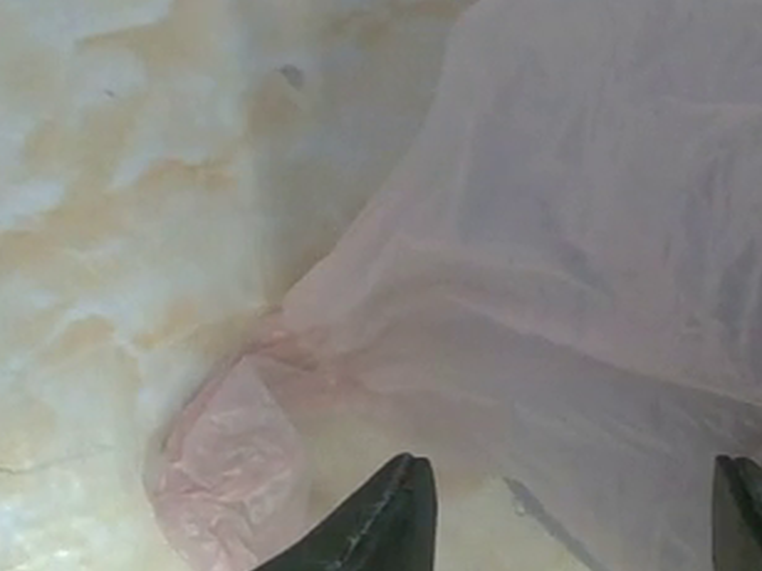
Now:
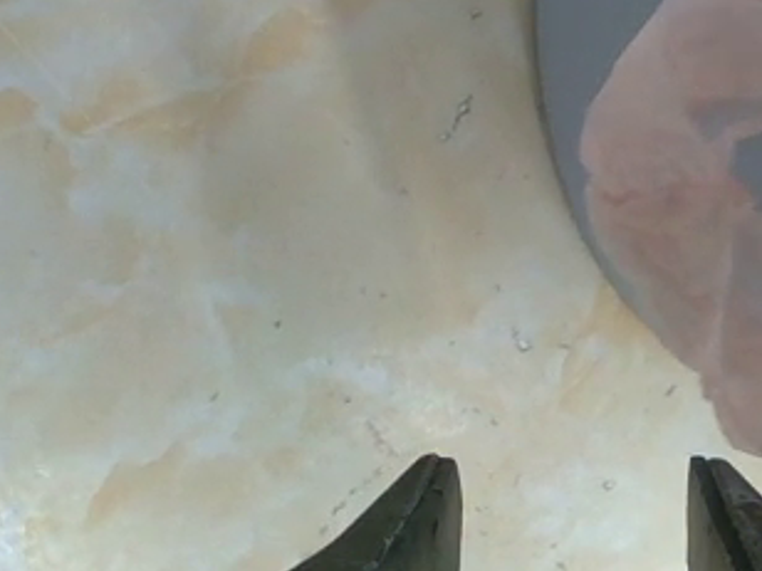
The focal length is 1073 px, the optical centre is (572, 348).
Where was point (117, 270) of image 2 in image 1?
[172, 458]
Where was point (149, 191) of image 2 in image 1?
[202, 393]
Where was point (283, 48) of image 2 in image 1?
[319, 270]
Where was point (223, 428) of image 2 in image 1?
out of view
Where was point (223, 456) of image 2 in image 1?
out of view
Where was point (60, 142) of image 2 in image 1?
[131, 356]
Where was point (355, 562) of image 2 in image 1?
on the gripper
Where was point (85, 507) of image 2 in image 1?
out of view
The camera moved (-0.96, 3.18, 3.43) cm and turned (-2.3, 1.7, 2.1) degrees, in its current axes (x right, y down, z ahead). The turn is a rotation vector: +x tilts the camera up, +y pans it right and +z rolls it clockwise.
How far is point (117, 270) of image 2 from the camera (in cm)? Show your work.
Same point in image 1: (172, 458)
Lens distortion: small
Without the rotation = (172, 458) rotated by (2.3, -1.7, -2.1) degrees = (140, 431)
Parallax in y = 431 − 270 = 161 px
Pixels from centre = 431 − 348 = 83 px
Depth = (focal length × move down − pixels from centre × move ahead) / parallax = (1073 × 3.18 − 83 × 3.43) / 161 = (3412.14 − 284.69) / 161 = 3127.45 / 161 = 19.4 cm
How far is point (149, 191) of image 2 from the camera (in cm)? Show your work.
Same point in image 1: (202, 393)
Lens distortion: small
Without the rotation = (202, 393) rotated by (2.3, -1.7, -2.1) degrees = (168, 364)
Parallax in y = 364 − 191 = 173 px
Pixels from centre = 364 − 348 = 16 px
Depth = (focal length × move down − pixels from centre × move ahead) / parallax = (1073 × 3.18 − 16 × 3.43) / 173 = (3412.14 − 54.88) / 173 = 3357.26 / 173 = 19.4 cm
